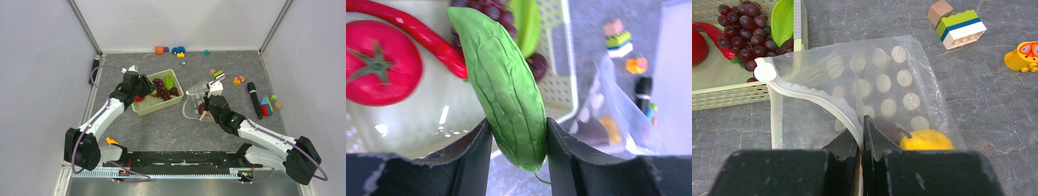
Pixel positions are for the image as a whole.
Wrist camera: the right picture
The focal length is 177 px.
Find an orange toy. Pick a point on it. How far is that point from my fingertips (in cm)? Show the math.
Where the fingertips would meet: at (862, 118), depth ≈ 15.0 cm
Orange toy: at (1023, 57), depth ≈ 28.7 cm
Ahead = object depth - fingertip depth = 28.7 - 15.0 = 13.7 cm
Right of the fingertips ≈ 26.3 cm
Down from the fingertips ≈ -8.4 cm
Straight-line distance = sqrt(ahead^2 + right^2 + down^2) = sqrt(13.7^2 + 26.3^2 + (-8.4)^2) = 30.8 cm
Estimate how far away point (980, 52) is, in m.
0.328
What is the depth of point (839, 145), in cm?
8.3
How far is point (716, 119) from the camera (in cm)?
30.8
